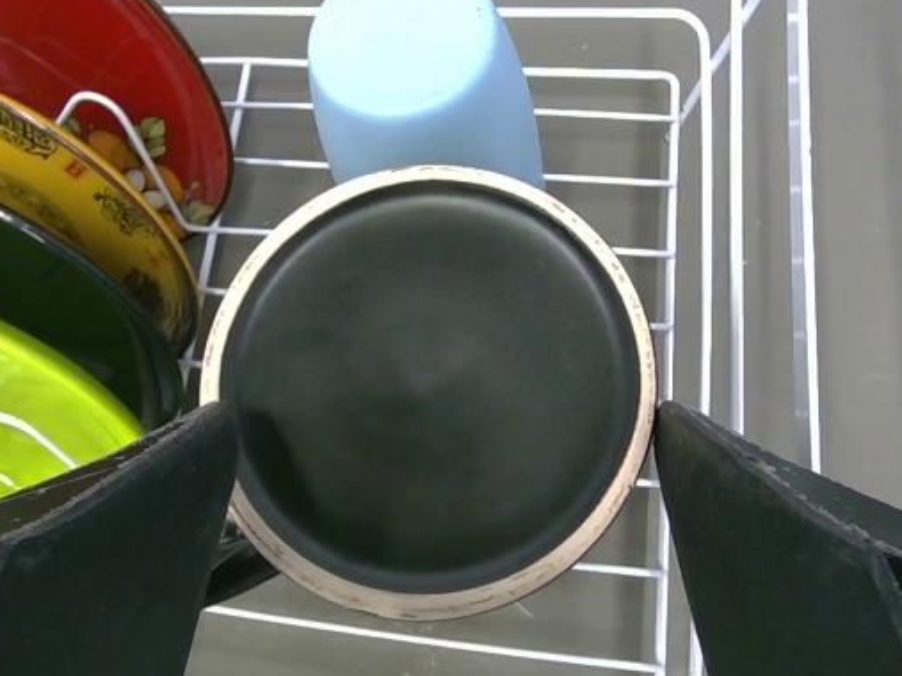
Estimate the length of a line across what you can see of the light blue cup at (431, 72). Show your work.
Real size ≈ 6.0 cm
Edge pixels: (310, 72), (522, 72)
Apparent size = 522 - 310 = 212 px
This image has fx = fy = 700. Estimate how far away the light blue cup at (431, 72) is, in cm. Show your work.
Distance from the camera = focal length · real size / apparent size = 700 · 6.0 / 212 = 19.8 cm
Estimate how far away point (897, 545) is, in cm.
7.6
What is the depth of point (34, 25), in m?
0.245
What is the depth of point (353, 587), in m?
0.141
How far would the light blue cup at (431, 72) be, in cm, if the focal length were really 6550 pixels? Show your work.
Distance from the camera = focal length · real size / apparent size = 6550 · 6.0 / 212 = 185.4 cm
